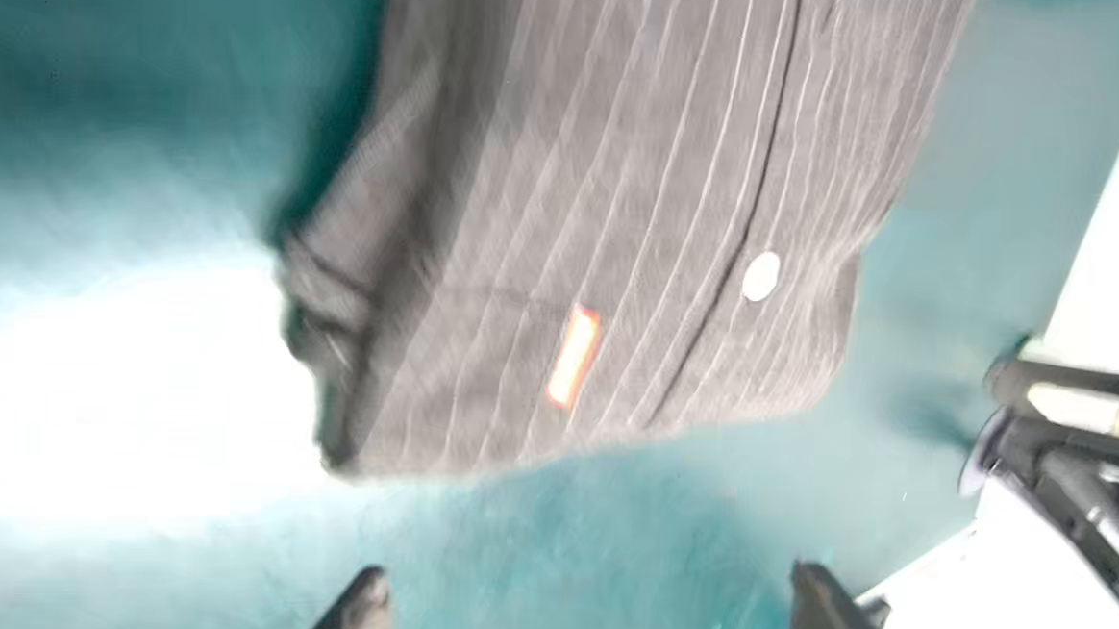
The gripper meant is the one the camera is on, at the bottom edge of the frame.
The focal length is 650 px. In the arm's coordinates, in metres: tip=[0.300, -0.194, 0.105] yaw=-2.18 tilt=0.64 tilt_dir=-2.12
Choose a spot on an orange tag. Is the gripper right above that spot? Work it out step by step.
Orange tag: at (583, 324)
Where the gripper would land: (398, 383)
Error right in the image ≈ 0.047 m
Error up in the image ≈ 0.000 m
Image right, in the arm's axes = (cos(yaw), sin(yaw)) = (cos(-2.18), sin(-2.18)) = (-0.572, -0.820)
Image up, in the arm's axes = (-sin(yaw), cos(yaw)) = (0.820, -0.572)
Move = error right · image right + error up · image up = 0.047 · (-0.572, -0.820) + 0.000 · (0.820, -0.572) = (-0.027, -0.039) m
Goal = tip + move = (0.300, -0.194) + (-0.027, -0.039) = (0.273, -0.233) m
Length of the move = √((-0.027)² + (-0.039)²) = 0.047 m
Lined up (within 0.02 m)? 0.047 ≥ 0.02, so no
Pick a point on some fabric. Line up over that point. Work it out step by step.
Fabric: at (646, 112)
Where the gripper would land: (398, 383)
Error right in the image ≈ 0.067 m
Error up in the image ≈ 0.049 m
Image right, in the arm's axes = (cos(yaw), sin(yaw)) = (cos(-2.18), sin(-2.18)) = (-0.572, -0.820)
Image up, in the arm's axes = (-sin(yaw), cos(yaw)) = (0.820, -0.572)
Move = error right · image right + error up · image up = 0.067 · (-0.572, -0.820) + 0.049 · (0.820, -0.572) = (0.002, -0.083) m
Goal = tip + move = (0.300, -0.194) + (0.002, -0.083) = (0.302, -0.277) m
Length of the move = √(0.002² + (-0.083)²) = 0.083 m
Lined up before the move (within 0.02 m)? 0.083 ≥ 0.02, so no
